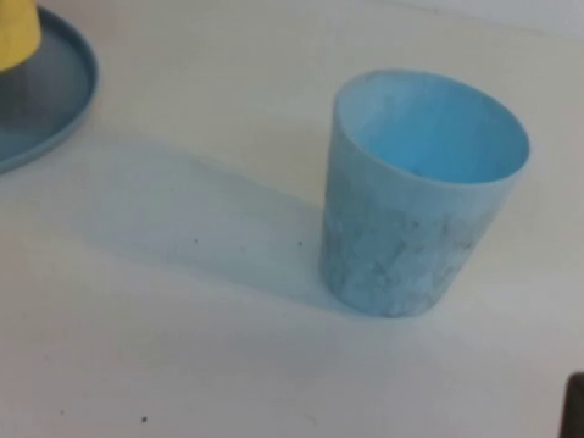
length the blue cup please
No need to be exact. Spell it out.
One hundred three millimetres.

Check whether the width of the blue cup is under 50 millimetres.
Nope.

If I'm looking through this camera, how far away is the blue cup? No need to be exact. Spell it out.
Two hundred sixty millimetres.

